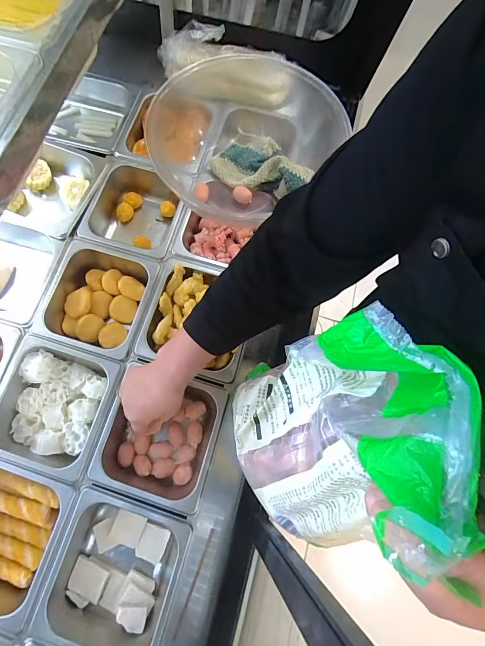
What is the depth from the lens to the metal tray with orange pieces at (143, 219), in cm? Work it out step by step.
Opposite edges: (90, 204), (173, 233)
True size across the line of sight ≈ 16.1 cm
Apparent size = √((173 − 90)² + (233 − 204)²) = 88 px
Focal length ≈ 330 px
Depth = focal length × true size / apparent size = 330 × 16.1 / 88 = 60.4 cm
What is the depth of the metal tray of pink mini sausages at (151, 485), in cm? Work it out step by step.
Opposite edges: (197, 380), (155, 505)
True size across the line of sight ≈ 19.6 cm
Apparent size = √((197 − 155)² + (505 − 380)²) = 132 px
Depth = focal length × true size / apparent size = 330 × 19.6 / 132 = 49.0 cm
